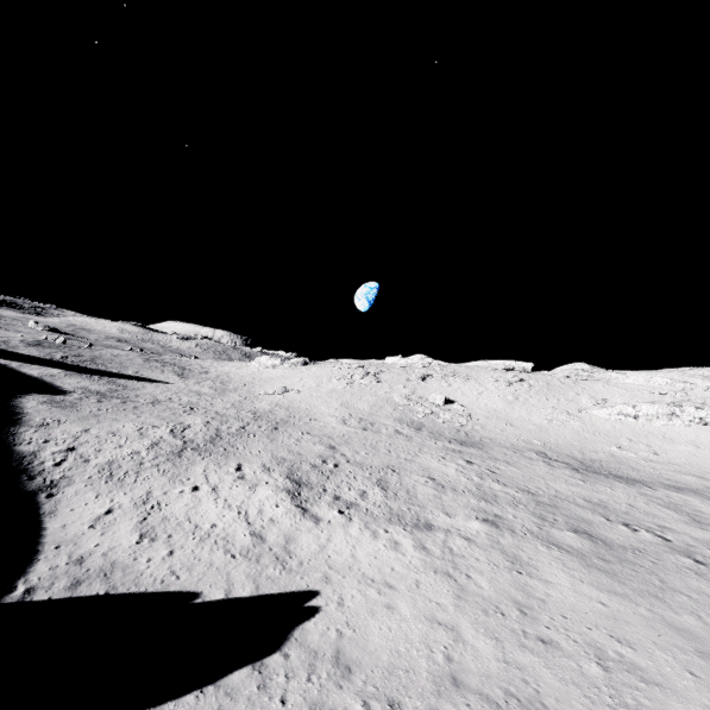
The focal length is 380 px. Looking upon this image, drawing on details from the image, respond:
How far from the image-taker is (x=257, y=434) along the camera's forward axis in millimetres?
30130

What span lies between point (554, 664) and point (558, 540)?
7.88 m

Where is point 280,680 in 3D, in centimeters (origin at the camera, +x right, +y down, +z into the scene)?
(-167, 730, 830)

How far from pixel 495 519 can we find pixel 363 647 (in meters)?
10.7

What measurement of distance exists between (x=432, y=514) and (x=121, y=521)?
13.7 metres

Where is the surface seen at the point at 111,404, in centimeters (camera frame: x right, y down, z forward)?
(-2180, 459, 3395)

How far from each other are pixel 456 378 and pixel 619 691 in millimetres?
49221

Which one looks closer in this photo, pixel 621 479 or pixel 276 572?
pixel 276 572

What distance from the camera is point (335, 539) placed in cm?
1562

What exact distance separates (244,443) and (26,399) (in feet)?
62.9

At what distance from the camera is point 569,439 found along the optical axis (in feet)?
127

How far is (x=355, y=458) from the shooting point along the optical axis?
26.5 m

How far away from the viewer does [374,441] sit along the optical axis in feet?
103

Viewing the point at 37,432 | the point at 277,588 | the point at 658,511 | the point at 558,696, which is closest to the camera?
the point at 558,696

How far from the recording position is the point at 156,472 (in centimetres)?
2078

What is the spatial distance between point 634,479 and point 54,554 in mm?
34606

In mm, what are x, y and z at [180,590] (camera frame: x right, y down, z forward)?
(-5433, 7361, 11641)

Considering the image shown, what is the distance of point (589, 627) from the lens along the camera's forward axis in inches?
411

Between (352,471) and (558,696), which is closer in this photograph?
(558,696)

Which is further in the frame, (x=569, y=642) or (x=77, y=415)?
(x=77, y=415)

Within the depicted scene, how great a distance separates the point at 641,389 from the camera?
50170mm

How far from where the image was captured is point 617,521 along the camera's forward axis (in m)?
18.3

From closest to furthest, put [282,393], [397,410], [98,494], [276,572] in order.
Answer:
[276,572], [98,494], [397,410], [282,393]
